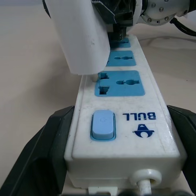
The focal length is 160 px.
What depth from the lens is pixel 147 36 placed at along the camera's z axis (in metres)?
0.29

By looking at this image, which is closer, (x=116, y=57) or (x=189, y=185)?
(x=189, y=185)

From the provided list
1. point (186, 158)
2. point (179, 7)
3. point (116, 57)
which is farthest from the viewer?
point (179, 7)

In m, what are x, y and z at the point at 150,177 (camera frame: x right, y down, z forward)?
(0.025, 0.038, 0.075)

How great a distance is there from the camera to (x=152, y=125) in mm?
84

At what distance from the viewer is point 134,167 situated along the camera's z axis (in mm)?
76

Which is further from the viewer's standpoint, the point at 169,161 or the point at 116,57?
the point at 116,57

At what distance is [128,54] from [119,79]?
4.8 centimetres

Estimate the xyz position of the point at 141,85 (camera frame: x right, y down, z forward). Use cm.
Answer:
(3.1, -0.9, 11.3)

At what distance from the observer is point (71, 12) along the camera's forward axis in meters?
0.08

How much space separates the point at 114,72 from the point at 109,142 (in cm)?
6.7

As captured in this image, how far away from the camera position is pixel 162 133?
0.259ft

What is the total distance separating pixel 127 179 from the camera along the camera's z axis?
8.4 cm

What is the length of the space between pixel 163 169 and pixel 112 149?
27 millimetres

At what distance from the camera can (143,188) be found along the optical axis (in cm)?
7.6

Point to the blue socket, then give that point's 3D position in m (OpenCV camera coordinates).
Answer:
[121,83], at (0.018, -0.011, 0.121)

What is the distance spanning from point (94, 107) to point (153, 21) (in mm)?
195

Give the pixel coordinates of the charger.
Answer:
(82, 34)

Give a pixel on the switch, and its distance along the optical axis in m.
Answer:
(102, 125), 0.081 m

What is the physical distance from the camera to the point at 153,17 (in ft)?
0.73
